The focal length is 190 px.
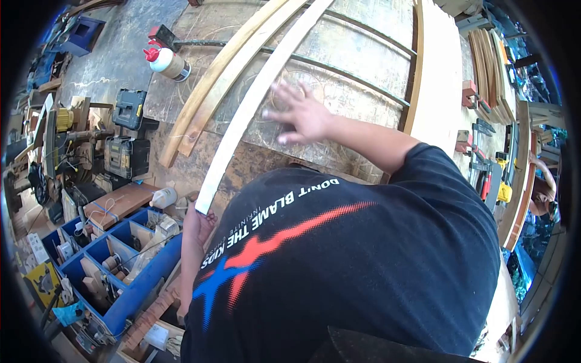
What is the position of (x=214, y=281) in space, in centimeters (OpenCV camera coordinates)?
(-9.4, 12.2, 20.8)

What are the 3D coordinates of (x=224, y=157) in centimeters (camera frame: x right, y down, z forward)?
(-15.9, -7.6, 45.7)

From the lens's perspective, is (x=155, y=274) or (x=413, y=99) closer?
(x=413, y=99)

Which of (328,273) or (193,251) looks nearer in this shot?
(328,273)

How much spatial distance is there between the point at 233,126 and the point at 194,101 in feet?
0.44

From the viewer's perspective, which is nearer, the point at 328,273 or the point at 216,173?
the point at 328,273

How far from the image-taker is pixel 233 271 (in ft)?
0.70

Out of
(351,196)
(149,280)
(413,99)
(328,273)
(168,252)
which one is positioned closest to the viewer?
(328,273)

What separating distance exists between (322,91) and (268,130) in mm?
198

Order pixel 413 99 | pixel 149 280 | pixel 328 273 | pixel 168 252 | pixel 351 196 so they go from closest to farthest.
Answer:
1. pixel 328 273
2. pixel 351 196
3. pixel 413 99
4. pixel 149 280
5. pixel 168 252

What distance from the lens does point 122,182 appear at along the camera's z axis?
1211 millimetres

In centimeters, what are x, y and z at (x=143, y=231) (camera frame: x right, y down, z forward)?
(-96.0, 29.5, 95.5)

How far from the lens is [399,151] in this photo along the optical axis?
30.6 cm

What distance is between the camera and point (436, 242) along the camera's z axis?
12.9cm

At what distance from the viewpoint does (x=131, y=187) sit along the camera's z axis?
130.1cm

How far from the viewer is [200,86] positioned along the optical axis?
15.79 inches

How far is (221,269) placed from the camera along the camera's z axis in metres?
0.22

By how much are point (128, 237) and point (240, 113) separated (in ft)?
4.14

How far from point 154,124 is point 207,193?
136.9 centimetres

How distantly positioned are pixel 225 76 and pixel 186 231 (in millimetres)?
433

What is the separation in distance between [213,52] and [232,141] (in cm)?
33.0

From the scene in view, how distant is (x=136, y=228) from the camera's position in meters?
0.94

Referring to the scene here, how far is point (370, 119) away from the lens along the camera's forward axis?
504 mm
